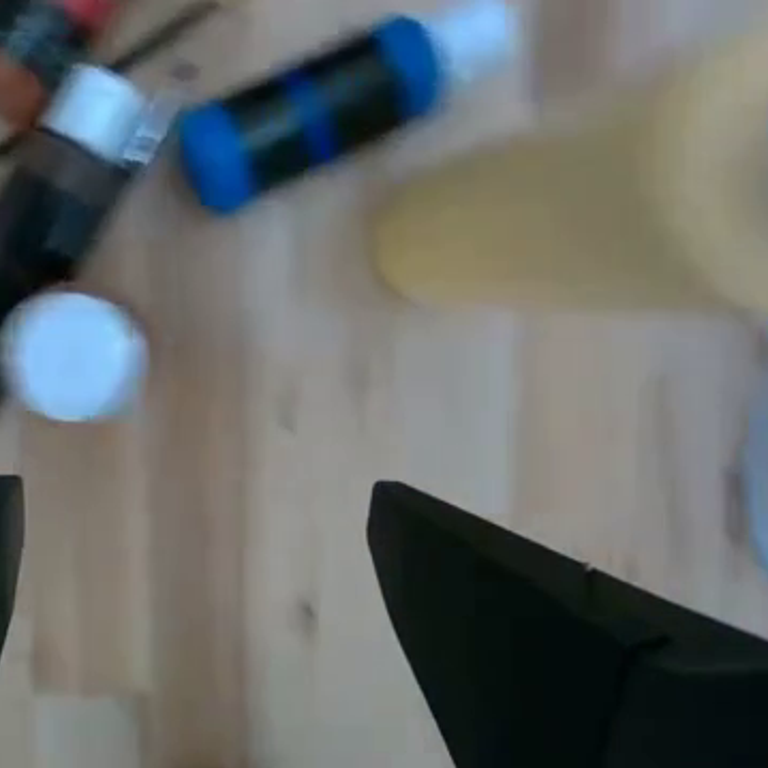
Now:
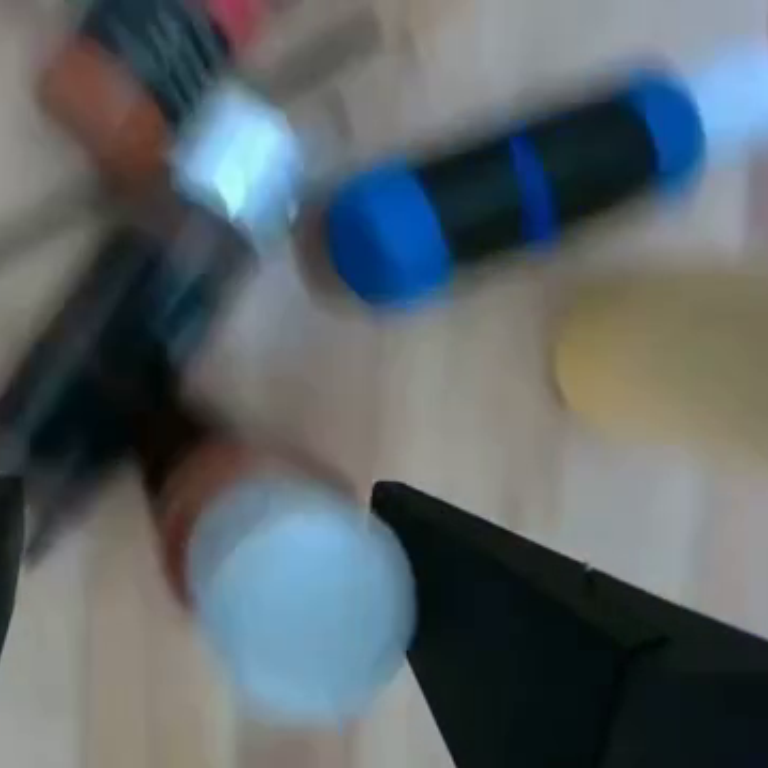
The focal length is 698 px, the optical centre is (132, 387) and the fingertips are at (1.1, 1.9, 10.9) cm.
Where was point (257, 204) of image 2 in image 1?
[107, 134]
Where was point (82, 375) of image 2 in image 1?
out of view
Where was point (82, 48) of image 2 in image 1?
out of view
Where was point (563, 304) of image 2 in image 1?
[373, 205]
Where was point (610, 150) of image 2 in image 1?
[370, 79]
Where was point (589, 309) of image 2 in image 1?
[395, 207]
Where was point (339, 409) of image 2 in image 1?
[208, 299]
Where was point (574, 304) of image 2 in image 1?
[384, 206]
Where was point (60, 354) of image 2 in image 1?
out of view
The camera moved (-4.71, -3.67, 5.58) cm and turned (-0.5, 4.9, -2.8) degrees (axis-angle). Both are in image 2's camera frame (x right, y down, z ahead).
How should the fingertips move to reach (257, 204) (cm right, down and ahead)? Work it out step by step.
Match in image 1: (107, 134)
Lens distortion: small
With the camera's turn undone = (107, 134) rotated by (0.5, -4.9, 2.8) degrees = (59, 123)
Disparity in x = 59 − 257 = -198 px
Pixels from centre = 59 − 132 = -73 px
Depth = (focal length × move right − pixels from centre × move ahead) ÷ disparity = (698 × (-4.71) − (-73) × 5.58) ÷ (-198) = (-3287.58 − (-407.34)) ÷ (-198) = -2880.24 ÷ (-198) = 14.5 cm
Right of the camera = (x − centre x) × depth ÷ focal length = (257 − 132) × 14.5 ÷ 698 = 2.6 cm
Down from the camera = (y − centre y) × depth ÷ focal length = (204 − 387) × 14.5 ÷ 698 = -3.8 cm
Offset = (right, down, depth) − fingertips = (2.6, -3.8, 14.5) − (1.1, 1.9, 10.9) = (1.5, -5.7, 3.6) cm
Between the fingers? no
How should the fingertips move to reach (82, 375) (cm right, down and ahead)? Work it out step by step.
Match in image 1: out of view, so can't triangulate
Depth by eye ≈ 14.2 cm
Right of the camera = (x − centre x) × depth ÷ focal length = (82 − 132) × 14.2 ÷ 698 = -1.0 cm
Down from the camera = (y − centre y) × depth ÷ focal length = (375 − 387) × 14.2 ÷ 698 = -0.2 cm
Offset = (right, down, depth) − fingertips = (-1.0, -0.2, 14.2) − (1.1, 1.9, 10.9) = (-2.1, -2.1, 3.3) cm
Between the fingers? no
